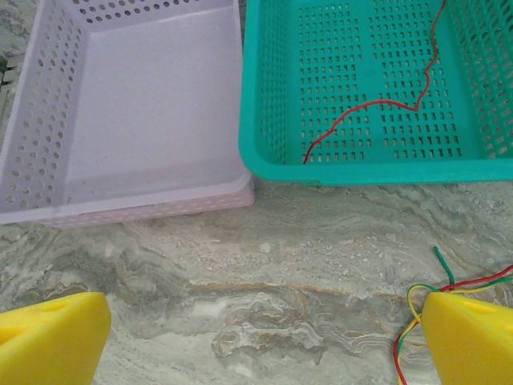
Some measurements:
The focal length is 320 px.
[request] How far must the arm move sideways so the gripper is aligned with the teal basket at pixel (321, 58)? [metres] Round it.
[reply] Just about 0.07 metres to the right.
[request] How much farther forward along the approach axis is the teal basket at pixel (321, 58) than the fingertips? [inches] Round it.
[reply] About 14 inches along the axis.
